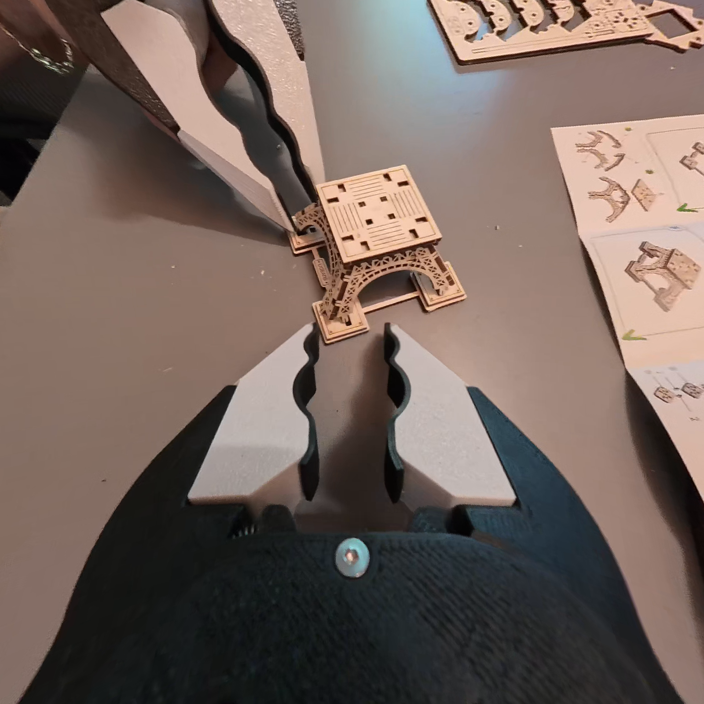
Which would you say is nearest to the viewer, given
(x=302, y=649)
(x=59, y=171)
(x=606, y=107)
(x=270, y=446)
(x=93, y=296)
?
(x=302, y=649)

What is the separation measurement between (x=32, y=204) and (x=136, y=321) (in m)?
0.110

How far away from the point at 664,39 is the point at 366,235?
333 mm

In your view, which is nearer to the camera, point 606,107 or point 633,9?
point 606,107

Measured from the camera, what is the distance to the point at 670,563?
133 millimetres

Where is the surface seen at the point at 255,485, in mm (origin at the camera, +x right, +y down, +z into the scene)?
(-21, 29, 64)

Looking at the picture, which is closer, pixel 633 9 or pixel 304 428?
pixel 304 428

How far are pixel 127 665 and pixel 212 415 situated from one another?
50mm

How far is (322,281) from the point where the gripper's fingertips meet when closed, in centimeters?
3.5

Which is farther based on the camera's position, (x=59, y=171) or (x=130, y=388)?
(x=59, y=171)

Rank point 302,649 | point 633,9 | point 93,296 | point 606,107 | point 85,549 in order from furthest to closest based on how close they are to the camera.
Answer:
point 633,9, point 606,107, point 93,296, point 85,549, point 302,649

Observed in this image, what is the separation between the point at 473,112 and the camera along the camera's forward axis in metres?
0.215

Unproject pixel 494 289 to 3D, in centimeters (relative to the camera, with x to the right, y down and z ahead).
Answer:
(8.4, -3.7, 17.3)

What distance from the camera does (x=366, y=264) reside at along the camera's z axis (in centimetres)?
13.6

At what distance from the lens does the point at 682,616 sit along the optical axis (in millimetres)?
128

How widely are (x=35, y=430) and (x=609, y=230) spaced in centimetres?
33.5

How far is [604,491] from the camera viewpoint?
14.2 centimetres

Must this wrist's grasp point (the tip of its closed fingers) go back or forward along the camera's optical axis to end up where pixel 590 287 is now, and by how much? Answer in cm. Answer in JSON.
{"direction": "forward", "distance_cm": 2.2}

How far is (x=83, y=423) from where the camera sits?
0.145 metres

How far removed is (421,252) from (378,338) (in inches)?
1.94

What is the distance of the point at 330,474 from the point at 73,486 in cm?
11.9

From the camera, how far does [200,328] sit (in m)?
0.161

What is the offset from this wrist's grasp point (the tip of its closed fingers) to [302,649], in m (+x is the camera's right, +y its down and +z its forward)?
(-0.007, 0.055, -0.112)

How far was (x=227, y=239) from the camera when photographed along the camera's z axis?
17.9 cm

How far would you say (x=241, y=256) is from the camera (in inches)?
6.91

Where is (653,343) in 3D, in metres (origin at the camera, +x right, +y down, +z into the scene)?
(0.160, -0.005, 0.157)

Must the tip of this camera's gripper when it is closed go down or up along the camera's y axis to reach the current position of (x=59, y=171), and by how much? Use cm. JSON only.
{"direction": "up", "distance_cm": 10.2}
